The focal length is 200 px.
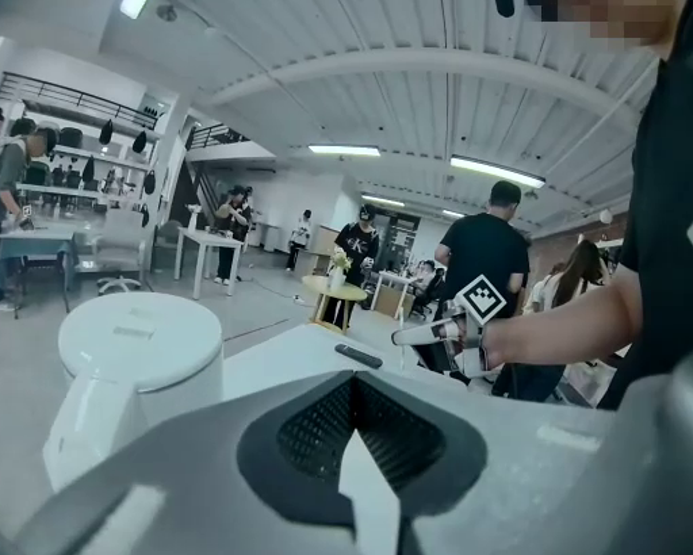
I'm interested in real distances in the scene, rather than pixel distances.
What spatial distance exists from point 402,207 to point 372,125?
223.6 centimetres

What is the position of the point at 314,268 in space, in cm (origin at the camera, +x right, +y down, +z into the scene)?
(-65.9, -18.0, 420.0)

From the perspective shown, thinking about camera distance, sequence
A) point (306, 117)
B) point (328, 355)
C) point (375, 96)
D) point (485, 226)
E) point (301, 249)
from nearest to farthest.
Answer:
1. point (328, 355)
2. point (485, 226)
3. point (375, 96)
4. point (306, 117)
5. point (301, 249)

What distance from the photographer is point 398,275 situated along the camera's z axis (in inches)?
161.23

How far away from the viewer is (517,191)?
0.91m

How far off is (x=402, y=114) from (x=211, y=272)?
3.66 meters

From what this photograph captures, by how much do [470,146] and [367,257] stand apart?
2.16 meters

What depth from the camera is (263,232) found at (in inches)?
202.46

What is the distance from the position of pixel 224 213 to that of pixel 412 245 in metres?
3.73

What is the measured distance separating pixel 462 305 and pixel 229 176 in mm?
6959

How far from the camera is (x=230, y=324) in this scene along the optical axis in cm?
196.5

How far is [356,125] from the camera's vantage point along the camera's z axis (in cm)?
258.3

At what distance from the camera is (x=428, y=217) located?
431.1 cm

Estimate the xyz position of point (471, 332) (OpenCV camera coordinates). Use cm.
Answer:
(19.7, 8.8, 28.8)

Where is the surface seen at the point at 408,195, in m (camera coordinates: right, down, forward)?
(1.425, -1.897, 4.417)

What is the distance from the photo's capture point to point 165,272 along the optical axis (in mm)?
2452

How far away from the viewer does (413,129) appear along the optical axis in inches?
90.82

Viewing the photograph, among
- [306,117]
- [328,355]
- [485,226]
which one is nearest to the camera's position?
[328,355]

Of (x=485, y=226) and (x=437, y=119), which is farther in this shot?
(x=437, y=119)

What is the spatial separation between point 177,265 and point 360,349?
9.679 feet

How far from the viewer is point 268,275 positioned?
400.2 centimetres

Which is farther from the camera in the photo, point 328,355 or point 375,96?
point 375,96

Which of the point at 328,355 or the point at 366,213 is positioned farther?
the point at 366,213
